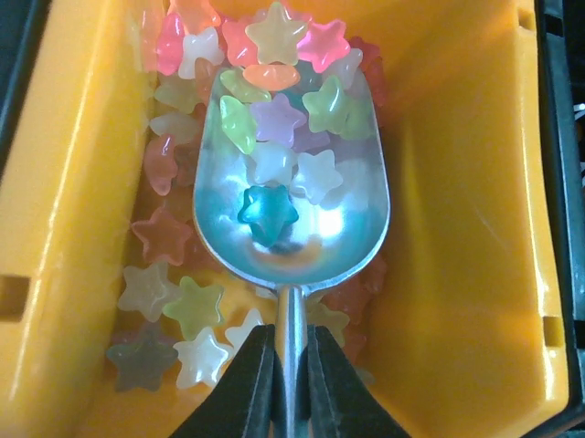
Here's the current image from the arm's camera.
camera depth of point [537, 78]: 101 mm.
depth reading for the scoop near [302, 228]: 115 mm.
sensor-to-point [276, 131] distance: 124 mm.
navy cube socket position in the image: Can't see any navy cube socket.
